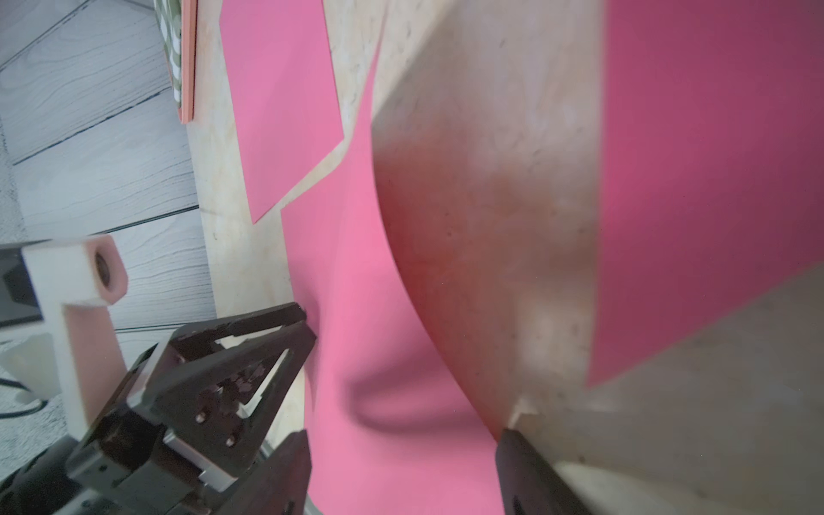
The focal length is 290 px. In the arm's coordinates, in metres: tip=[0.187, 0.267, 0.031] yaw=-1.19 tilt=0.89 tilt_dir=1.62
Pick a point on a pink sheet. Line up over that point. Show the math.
Pink sheet: at (401, 444)
Spot straight below the gripper: (454, 407)
Error right in the picture ≈ -0.028 m
Error up in the picture ≈ -0.033 m
Picture right, in the arm's axes = (cos(yaw), sin(yaw)) = (cos(-1.19), sin(-1.19)) = (0.372, -0.928)
Picture up, in the arm's axes = (-sin(yaw), cos(yaw)) = (0.928, 0.372)
Move = error right * picture right + error up * picture up = -0.028 * (0.372, -0.928) + (-0.033) * (0.928, 0.372) = (-0.041, 0.014) m
Target = tip + move = (0.187, 0.267) + (-0.041, 0.014) = (0.146, 0.281) m
Distance to move = sqrt((-0.041)^2 + 0.014^2) = 0.043 m
Already lined up (within 0.02 m)? 0.043 >= 0.02, so no
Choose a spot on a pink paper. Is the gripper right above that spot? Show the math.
Pink paper: at (273, 33)
Spot straight below the gripper: (454, 407)
Error right in the picture ≈ -0.153 m
Error up in the picture ≈ 0.172 m
Picture right, in the arm's axes = (cos(yaw), sin(yaw)) = (cos(-1.19), sin(-1.19)) = (0.372, -0.928)
Picture up, in the arm's axes = (-sin(yaw), cos(yaw)) = (0.928, 0.372)
Move = error right * picture right + error up * picture up = -0.153 * (0.372, -0.928) + 0.172 * (0.928, 0.372) = (0.103, 0.206) m
Target = tip + move = (0.187, 0.267) + (0.103, 0.206) = (0.290, 0.473) m
Distance to move = sqrt(0.103^2 + 0.206^2) = 0.230 m
Lined up (within 0.02 m)? 0.230 >= 0.02, so no
